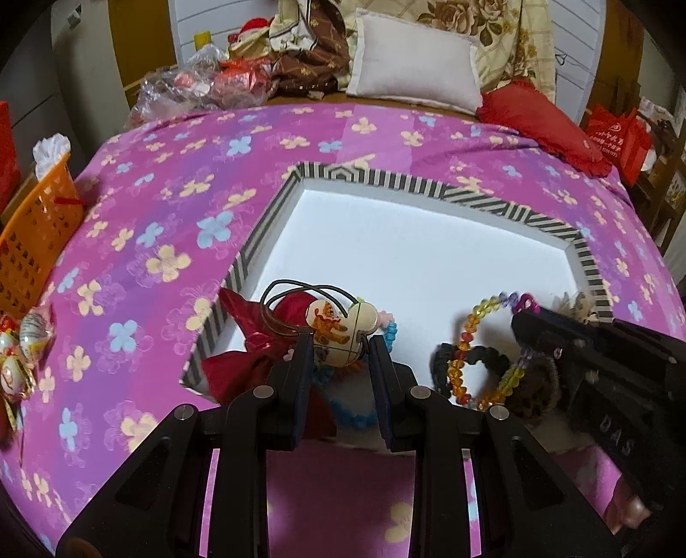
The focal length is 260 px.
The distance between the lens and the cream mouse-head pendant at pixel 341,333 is 12.1 centimeters.
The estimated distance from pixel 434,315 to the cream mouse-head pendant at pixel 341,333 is 9.9 centimeters.
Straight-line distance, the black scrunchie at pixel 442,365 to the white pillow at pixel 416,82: 73.5 centimeters.
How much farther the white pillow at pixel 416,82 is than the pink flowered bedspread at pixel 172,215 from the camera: 29.3 centimeters.
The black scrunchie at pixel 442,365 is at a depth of 15.5 centimeters.
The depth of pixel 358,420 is 14.2 centimeters.
